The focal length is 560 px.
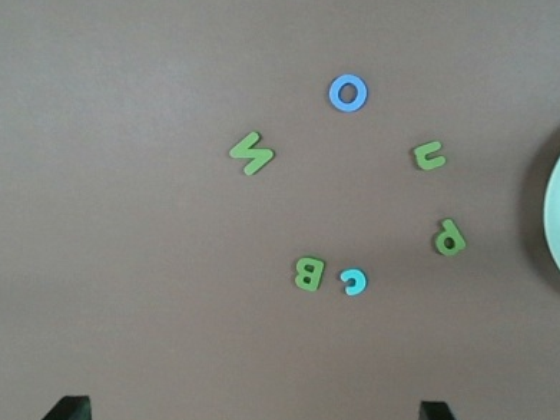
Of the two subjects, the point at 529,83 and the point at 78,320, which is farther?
the point at 78,320

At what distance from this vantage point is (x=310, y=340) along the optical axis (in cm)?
55.3

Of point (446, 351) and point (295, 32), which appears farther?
point (446, 351)

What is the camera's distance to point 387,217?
0.53 m

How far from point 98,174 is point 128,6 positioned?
0.515 ft

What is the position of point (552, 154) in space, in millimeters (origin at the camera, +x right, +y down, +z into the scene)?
(256, -52, 515)

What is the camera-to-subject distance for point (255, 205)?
21.00 inches

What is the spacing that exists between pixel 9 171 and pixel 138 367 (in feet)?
0.76

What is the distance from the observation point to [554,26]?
0.50 meters

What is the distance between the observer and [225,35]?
509 mm

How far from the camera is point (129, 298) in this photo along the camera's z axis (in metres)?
0.55

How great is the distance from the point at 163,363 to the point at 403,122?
33.5cm

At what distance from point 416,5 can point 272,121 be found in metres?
0.17

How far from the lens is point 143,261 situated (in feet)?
1.79

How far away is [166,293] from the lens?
1.805 feet

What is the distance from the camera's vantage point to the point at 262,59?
1.678 ft

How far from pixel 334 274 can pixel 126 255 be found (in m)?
0.20

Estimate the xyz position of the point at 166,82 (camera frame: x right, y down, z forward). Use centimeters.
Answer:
(-10.5, -11.8, 51.8)

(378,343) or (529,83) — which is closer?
(529,83)

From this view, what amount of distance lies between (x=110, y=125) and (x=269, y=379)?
294mm

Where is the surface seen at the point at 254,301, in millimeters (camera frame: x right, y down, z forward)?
(-25, 91, 548)
